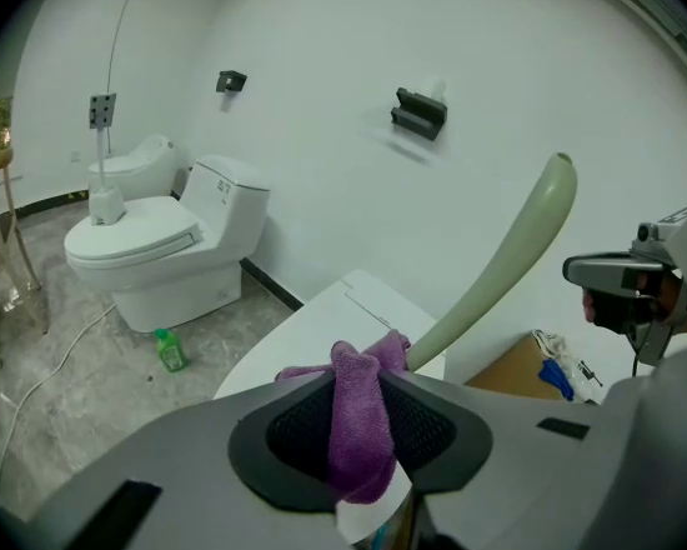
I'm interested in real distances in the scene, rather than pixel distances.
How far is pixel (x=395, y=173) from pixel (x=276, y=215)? Straight-line distance, pixel (x=395, y=173) to pixel (x=276, y=215): 61.6 cm.
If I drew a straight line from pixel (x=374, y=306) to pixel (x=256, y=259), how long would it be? The direct distance between pixel (x=374, y=306) and pixel (x=256, y=259) works out to 85.9 cm.
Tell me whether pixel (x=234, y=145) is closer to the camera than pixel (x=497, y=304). no
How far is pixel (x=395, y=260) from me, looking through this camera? Pixel (x=395, y=260) sits 72.7 cm from the camera.
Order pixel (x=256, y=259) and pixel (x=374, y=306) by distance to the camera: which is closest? Of pixel (x=256, y=259) and pixel (x=374, y=306), the lower depth value goes to pixel (x=374, y=306).
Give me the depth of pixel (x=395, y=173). The distance between the lens and pixel (x=395, y=173) is 62.1 cm.
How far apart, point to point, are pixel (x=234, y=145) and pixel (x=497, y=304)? The distance from pixel (x=234, y=145) to pixel (x=497, y=304) is 155.9 cm.
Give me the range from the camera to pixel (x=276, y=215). Pixel (x=276, y=215) is at a depth of 93.1 cm.
